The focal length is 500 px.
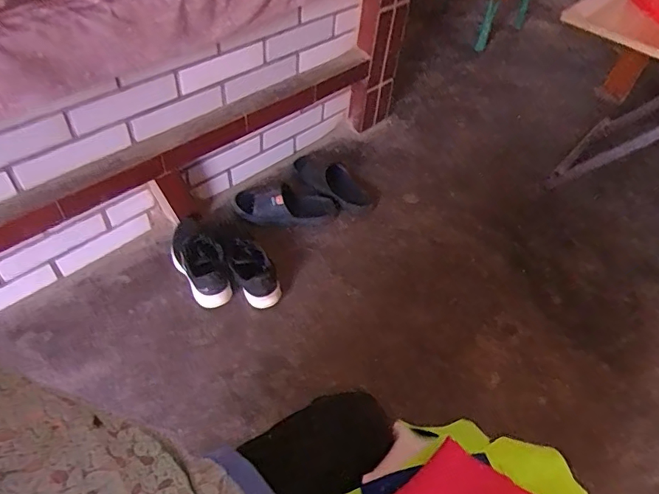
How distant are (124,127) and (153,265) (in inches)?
13.18

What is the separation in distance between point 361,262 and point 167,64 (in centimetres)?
65.1

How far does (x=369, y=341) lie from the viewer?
1148 mm

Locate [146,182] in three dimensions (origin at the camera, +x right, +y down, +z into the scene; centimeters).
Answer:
(-41.1, -14.5, 111.2)

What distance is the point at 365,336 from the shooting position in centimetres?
115.5

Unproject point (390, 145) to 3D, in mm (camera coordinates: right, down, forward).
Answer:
(196, -324, 1580)

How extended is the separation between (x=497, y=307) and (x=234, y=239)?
2.204ft

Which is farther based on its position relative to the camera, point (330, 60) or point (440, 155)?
point (440, 155)

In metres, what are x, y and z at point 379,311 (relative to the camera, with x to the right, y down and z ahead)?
(0.123, 0.158, 1.212)

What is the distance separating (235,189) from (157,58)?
46.5 cm

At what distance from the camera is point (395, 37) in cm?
142.2

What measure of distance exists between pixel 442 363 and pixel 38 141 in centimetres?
96.0

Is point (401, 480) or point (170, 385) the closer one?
point (401, 480)

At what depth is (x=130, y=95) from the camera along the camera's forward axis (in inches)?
39.76

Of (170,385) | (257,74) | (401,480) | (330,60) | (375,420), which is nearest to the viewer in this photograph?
(401,480)

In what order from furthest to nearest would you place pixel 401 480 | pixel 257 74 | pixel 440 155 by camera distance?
1. pixel 440 155
2. pixel 257 74
3. pixel 401 480

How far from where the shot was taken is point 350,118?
1.59 meters

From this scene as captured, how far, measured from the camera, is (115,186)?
1.04m

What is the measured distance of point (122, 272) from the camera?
1186 mm

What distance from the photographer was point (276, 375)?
1.09 metres

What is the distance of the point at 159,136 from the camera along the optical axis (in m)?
1.11

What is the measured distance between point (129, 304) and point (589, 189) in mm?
1321

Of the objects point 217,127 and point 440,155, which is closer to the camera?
point 217,127
